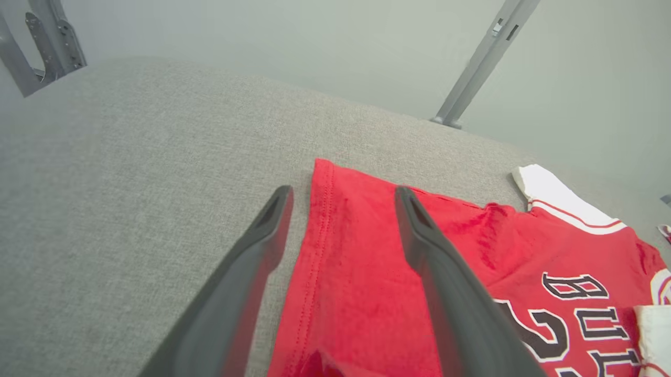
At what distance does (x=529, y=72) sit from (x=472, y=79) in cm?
14.0

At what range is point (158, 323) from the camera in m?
0.14

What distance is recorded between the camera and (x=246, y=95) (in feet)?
1.03

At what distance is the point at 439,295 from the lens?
6.6cm

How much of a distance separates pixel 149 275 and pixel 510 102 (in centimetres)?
82.9

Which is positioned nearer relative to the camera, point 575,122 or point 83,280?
point 83,280

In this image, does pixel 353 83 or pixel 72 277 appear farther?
pixel 353 83

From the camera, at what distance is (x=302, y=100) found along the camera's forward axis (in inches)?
13.36

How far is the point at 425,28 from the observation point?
1.846ft

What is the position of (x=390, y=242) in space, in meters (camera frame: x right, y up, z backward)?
(0.043, -0.050, -0.205)

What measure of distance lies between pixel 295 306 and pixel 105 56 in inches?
32.97

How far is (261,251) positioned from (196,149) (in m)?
0.19

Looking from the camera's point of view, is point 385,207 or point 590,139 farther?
point 590,139

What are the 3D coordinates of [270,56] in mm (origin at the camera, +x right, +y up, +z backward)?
(-161, 301, -618)

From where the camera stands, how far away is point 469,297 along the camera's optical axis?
62mm

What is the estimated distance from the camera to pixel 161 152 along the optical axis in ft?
0.72

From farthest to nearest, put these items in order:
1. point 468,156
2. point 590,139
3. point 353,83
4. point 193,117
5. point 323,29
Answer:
point 590,139 → point 353,83 → point 323,29 → point 468,156 → point 193,117

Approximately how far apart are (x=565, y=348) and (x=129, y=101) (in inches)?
17.64

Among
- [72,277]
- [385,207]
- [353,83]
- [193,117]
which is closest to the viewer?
[72,277]

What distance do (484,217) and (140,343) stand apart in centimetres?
28.1

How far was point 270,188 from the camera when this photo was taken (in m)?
0.22

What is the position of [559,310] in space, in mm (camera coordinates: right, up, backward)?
(184, -108, -203)

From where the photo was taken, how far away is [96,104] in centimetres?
24.6
